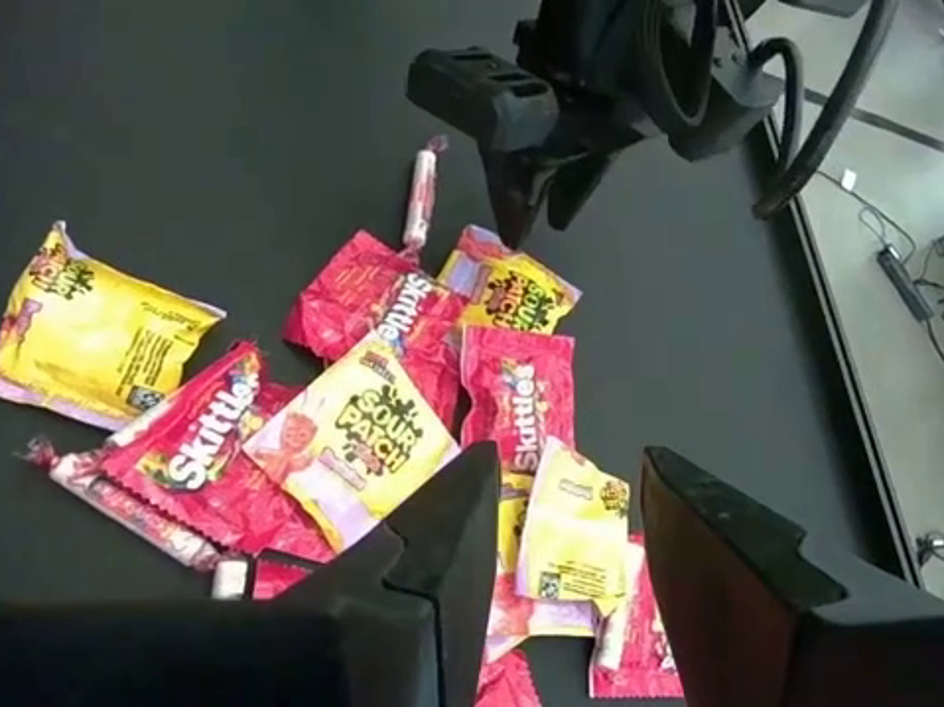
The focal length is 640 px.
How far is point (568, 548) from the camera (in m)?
0.32
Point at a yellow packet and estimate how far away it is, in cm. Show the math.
Pixel: (101, 333)
Edge pixels: (57, 411), (131, 278)
Size in pixels = √((131 - 57)² + (411 - 278)²) = 152 px
Physical size ≈ 6.2 cm
Depth = focal length · physical size / size in pixels = 640 · 6.2 / 152 = 26.1 cm
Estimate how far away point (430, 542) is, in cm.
7.0
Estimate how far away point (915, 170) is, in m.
2.65
